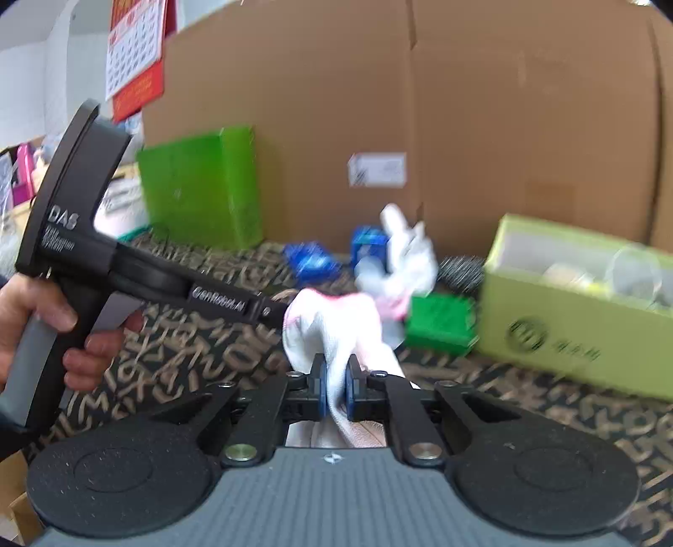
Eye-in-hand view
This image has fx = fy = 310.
Identify whichever of the spot at pixel (x=226, y=314) and the spot at pixel (x=303, y=256) lies farther from the camera. Reply in plain English.
The spot at pixel (x=303, y=256) lies farther out.
Tell me how far into the scene the spot at pixel (x=125, y=190) sits, measured from the camera. Report lengths in centimetres. Reply in plain English.
Approximately 68.9 centimeters.
what is distance of the spot at pixel (x=104, y=396) to the camera
Report lengths in centimetres. Reply in plain English.
22.6 centimeters.
Camera-wise, the spot at pixel (x=385, y=94) or the spot at pixel (x=99, y=353), which is closer? Reply in plain English.
The spot at pixel (x=99, y=353) is the nearer one.
Tell me if the spot at pixel (x=193, y=291) is nearer to the camera than 8 centimeters. Write 1 for yes and 0 for no.
0
